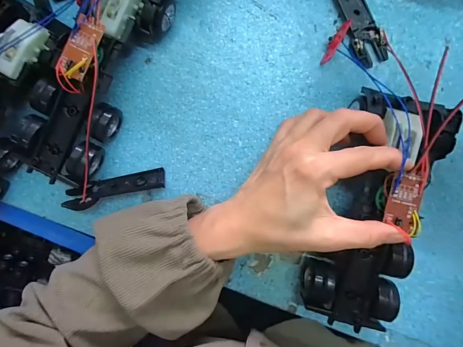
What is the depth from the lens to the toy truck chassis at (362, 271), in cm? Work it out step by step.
Opposite edges: (411, 97), (340, 322)
Real size parallel to the image plane ≈ 19.2 cm
Size in the image = √((411 − 340)² + (322 − 97)²) = 236 px
Focal length ≈ 280 px
Depth = focal length × real size / size in the image = 280 × 19.2 / 236 = 22.8 cm
